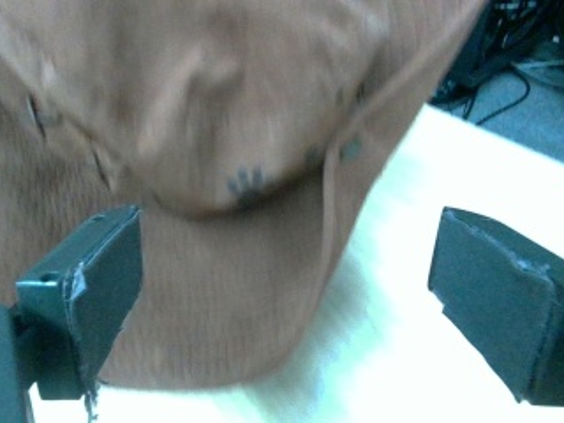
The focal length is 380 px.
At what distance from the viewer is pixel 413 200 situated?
35.0 cm

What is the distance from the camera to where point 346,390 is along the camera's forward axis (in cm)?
23.9

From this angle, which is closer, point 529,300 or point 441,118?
point 529,300

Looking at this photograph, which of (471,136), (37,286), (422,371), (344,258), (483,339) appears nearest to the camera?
(37,286)

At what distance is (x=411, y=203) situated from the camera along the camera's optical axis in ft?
1.14

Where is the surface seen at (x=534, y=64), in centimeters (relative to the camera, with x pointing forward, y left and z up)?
(168.1, -104.5, 61.3)

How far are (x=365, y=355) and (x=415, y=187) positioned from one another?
0.17 m

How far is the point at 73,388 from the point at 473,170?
382 millimetres

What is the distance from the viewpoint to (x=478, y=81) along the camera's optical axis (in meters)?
1.53

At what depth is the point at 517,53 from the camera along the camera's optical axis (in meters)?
1.61

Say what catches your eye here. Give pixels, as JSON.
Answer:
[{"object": "hat", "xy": [140, 113]}]

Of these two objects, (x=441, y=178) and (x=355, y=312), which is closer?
(x=355, y=312)

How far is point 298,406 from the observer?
0.23 m

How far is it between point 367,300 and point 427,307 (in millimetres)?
40

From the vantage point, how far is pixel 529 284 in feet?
0.24

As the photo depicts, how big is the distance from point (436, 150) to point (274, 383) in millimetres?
278

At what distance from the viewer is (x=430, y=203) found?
0.35 meters

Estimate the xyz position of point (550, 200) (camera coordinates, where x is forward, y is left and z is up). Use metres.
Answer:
(0.345, -0.227, 0.010)
